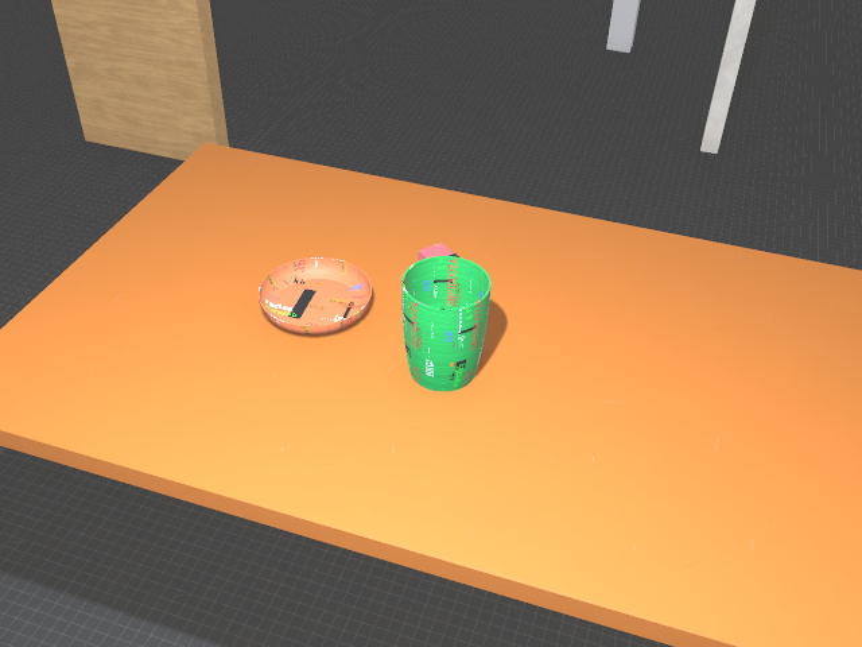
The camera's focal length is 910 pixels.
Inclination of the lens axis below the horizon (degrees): 40
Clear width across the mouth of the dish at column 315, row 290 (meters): 0.129
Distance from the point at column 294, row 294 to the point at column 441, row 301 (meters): 0.200
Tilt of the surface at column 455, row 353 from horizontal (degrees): 86
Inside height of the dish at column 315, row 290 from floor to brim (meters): 0.022
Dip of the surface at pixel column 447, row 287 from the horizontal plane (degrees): 88
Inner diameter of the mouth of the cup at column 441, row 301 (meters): 0.087
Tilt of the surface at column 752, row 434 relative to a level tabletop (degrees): 0
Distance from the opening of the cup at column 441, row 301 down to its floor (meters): 0.116
